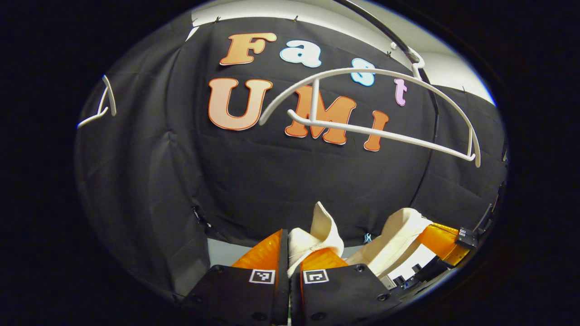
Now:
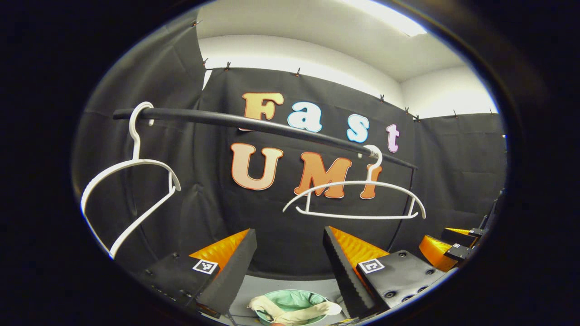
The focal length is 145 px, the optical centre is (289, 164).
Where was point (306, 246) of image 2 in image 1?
[298, 205]
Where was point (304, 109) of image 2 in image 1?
[301, 46]
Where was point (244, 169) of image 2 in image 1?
[224, 106]
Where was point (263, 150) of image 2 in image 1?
[248, 82]
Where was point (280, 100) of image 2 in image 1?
[272, 38]
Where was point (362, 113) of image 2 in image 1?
[368, 60]
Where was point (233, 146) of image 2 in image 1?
[211, 82]
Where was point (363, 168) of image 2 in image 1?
[369, 114]
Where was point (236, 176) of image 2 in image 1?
[214, 115]
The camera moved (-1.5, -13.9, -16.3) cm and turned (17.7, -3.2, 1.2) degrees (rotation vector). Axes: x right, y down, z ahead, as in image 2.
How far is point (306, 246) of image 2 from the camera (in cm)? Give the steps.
Same point in image 1: (298, 205)
Lens distortion: too large to triangulate
Depth by eye ≈ 90.6 cm
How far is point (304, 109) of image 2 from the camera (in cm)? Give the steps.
Same point in image 1: (301, 46)
Lens distortion: too large to triangulate
Depth by eye ≈ 92.1 cm
